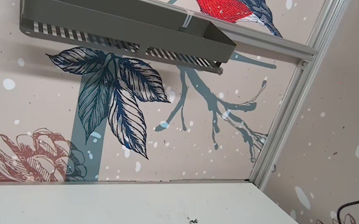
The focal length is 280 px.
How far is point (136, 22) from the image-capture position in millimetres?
444

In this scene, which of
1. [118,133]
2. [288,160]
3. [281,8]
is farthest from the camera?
[288,160]

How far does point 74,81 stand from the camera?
1.958ft

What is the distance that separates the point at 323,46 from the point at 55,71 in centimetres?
74.2

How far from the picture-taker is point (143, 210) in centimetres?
63.9

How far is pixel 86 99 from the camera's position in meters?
0.627

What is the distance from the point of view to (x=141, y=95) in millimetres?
702

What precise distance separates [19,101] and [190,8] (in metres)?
0.447

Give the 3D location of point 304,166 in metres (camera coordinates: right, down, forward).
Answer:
(0.354, 0.152, 0.909)

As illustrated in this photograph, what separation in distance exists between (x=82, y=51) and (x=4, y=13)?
0.169 m

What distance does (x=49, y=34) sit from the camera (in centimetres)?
38.8

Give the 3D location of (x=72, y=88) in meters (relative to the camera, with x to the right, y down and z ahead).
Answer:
(-0.245, -0.051, 0.600)

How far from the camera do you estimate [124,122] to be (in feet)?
2.303

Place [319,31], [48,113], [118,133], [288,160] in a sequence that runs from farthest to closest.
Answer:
[288,160], [319,31], [118,133], [48,113]

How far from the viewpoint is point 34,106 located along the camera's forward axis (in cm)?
56.5

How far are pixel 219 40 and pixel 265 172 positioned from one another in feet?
1.799

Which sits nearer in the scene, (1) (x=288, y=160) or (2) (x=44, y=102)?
(2) (x=44, y=102)

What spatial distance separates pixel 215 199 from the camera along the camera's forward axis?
797 millimetres

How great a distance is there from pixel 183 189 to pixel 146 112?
232 millimetres

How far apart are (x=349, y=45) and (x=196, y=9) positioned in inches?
16.99

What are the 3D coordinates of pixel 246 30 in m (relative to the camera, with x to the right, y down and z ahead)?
(0.156, -0.189, 0.739)

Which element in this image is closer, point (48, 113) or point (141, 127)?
point (48, 113)
